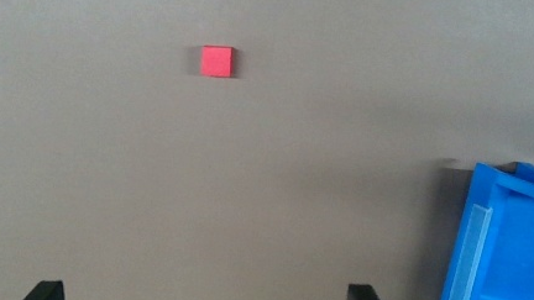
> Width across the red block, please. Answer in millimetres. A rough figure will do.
approx. 37mm
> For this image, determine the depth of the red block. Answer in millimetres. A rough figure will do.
approx. 570mm
